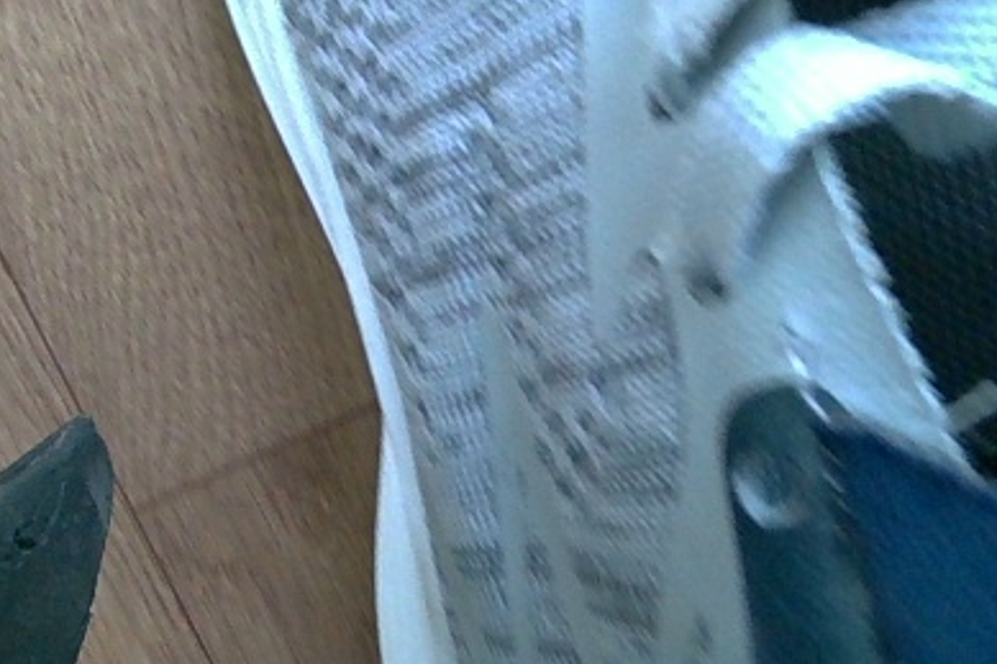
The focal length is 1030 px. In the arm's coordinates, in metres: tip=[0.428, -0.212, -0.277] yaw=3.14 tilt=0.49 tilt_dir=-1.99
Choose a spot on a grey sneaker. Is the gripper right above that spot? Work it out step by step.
Grey sneaker: at (452, 201)
Spot straight below the gripper: (515, 454)
Error right in the image ≈ -0.007 m
Error up in the image ≈ 0.025 m
Image right, in the arm's axes = (cos(yaw), sin(yaw)) = (cos(3.14), sin(3.14)) = (-1.000, 0.002)
Image up, in the arm's axes = (-sin(yaw), cos(yaw)) = (-0.002, -1.000)
Move = error right · image right + error up · image up = -0.007 · (-1.000, 0.002) + 0.025 · (-0.002, -1.000) = (0.007, -0.025) m
New position = tip + move = (0.428, -0.212) + (0.007, -0.025) = (0.435, -0.237) m
Length of the move = √(0.007² + (-0.025)²) = 0.026 m
Lined up (within 0.02 m)? 0.026 ≥ 0.02, so no
